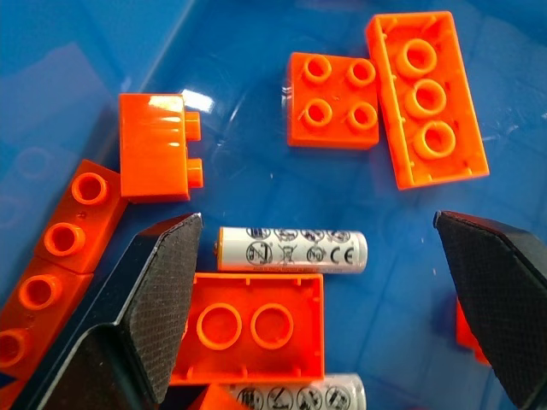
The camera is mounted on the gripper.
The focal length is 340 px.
In the real world, how long is the battery at (261, 249), in inches? No need to be exact. About 2 inches.
Please check if the battery at (261, 249)'s width goes beyond 1.1 inches. Write 1 for yes and 0 for no. 0
At what distance from the camera does the battery at (261, 249) appear, in inches? No need to be exact. About 4 inches.
